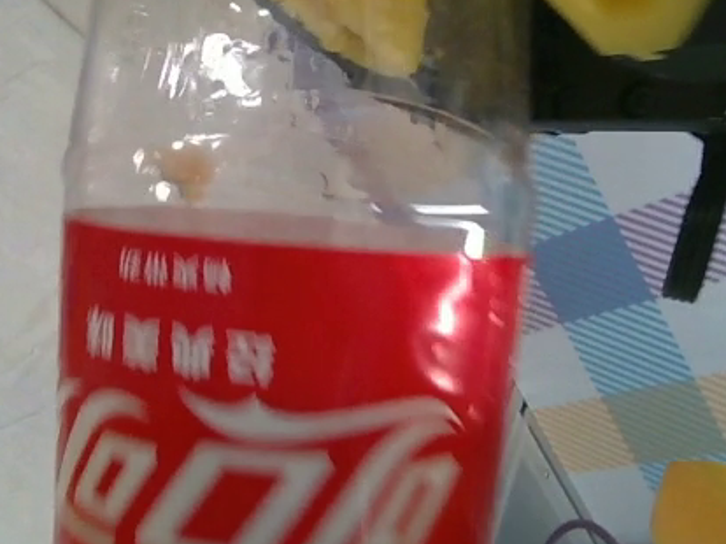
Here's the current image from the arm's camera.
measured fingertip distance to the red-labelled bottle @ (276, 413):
0.025 m
